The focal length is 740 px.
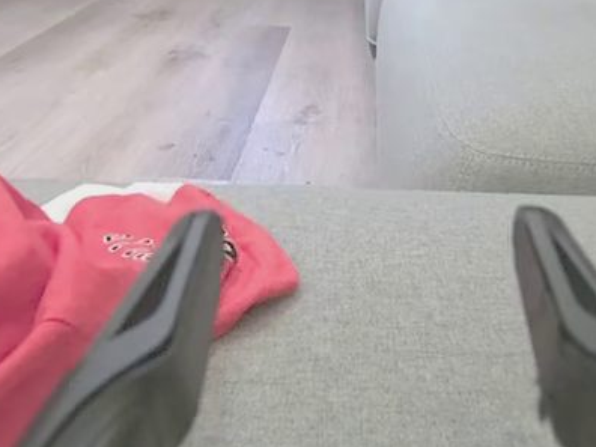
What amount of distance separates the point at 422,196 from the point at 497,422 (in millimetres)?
206

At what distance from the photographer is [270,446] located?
0.844 ft

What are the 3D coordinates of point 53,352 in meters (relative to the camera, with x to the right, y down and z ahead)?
(-0.069, 0.036, 0.218)

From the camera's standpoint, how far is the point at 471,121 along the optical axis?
67.8 cm

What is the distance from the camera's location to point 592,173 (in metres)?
0.623

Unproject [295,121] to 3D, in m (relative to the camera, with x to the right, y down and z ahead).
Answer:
(-0.003, -0.226, 1.616)

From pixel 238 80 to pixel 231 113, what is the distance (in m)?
0.247

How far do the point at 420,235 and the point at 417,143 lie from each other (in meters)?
0.344

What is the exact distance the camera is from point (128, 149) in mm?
1455

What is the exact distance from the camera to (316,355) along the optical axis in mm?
298

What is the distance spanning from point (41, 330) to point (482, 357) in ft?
0.551

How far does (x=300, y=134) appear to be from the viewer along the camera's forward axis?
155.2cm

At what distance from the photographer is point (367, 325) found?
0.316 m

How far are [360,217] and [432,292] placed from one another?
0.290ft

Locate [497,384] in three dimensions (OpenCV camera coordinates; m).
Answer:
(0.076, 0.062, 0.281)

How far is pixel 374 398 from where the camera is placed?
0.277 metres

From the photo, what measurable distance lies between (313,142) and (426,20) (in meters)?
0.508

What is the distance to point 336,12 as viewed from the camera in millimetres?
2599
